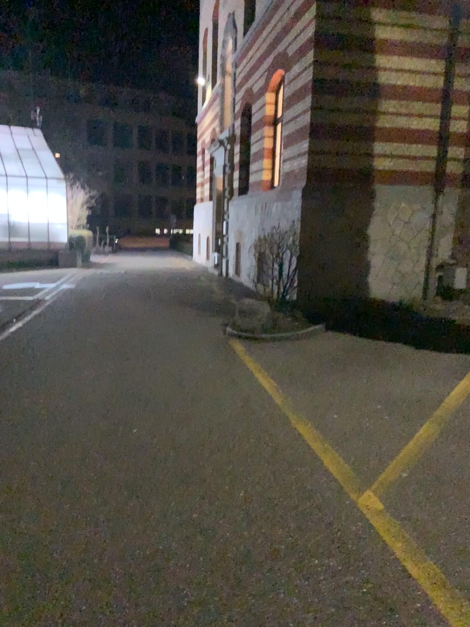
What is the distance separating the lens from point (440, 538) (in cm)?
262

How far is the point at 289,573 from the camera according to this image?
2.37 metres

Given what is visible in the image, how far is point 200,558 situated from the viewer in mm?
2484

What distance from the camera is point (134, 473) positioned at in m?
3.37

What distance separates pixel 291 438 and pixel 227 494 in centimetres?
94

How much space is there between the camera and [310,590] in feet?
7.41

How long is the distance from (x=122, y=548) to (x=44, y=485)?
0.91 metres

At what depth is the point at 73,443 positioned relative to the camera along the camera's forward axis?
3.84 meters

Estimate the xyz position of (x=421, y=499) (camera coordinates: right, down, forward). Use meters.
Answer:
(1.09, 1.12, 3.03)

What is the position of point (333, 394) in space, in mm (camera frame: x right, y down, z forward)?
(926, 821, 4871)

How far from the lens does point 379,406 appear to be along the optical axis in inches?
178

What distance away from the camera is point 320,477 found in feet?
10.8

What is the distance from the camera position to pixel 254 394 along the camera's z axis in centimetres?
497

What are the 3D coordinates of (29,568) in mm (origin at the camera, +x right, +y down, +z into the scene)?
(-952, 1216, 2420)

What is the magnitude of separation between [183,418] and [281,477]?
128 cm

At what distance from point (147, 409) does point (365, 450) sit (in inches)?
74.9
